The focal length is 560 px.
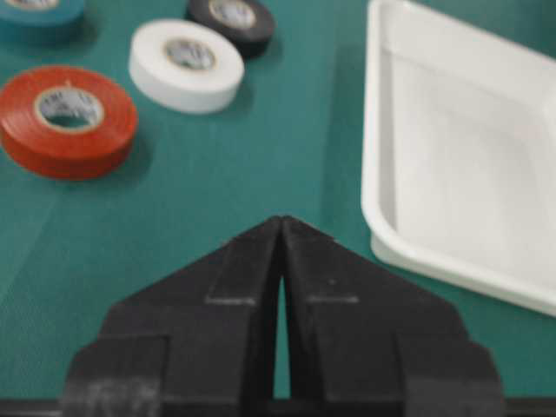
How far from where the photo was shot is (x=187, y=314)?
80 millimetres

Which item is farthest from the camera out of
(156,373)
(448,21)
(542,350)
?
(448,21)

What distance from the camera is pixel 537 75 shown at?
53.5cm

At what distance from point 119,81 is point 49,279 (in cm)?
15.7

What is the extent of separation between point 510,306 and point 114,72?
0.299 m

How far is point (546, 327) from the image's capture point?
361 millimetres

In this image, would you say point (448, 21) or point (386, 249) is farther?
point (448, 21)

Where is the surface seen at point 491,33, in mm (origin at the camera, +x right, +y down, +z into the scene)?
(241, -204, 627)

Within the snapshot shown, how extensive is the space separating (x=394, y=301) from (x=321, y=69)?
0.399 metres

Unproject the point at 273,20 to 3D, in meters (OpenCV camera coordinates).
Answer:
(-0.001, -0.157, 0.451)

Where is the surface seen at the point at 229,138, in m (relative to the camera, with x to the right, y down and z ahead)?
(-0.029, -0.051, 0.371)

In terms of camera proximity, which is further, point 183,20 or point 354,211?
point 183,20

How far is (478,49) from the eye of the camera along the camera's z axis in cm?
52.4

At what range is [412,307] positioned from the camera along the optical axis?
0.279 feet

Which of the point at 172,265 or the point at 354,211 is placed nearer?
the point at 172,265

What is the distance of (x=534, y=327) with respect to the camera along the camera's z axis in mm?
358

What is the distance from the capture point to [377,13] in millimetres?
476

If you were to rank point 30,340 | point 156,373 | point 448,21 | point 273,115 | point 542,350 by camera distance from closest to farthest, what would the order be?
point 156,373, point 30,340, point 542,350, point 273,115, point 448,21

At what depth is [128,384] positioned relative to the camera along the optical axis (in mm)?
67

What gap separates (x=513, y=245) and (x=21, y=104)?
0.332 meters

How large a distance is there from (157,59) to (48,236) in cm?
14.4

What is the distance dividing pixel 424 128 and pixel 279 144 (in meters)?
0.142

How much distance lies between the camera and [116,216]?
302 mm
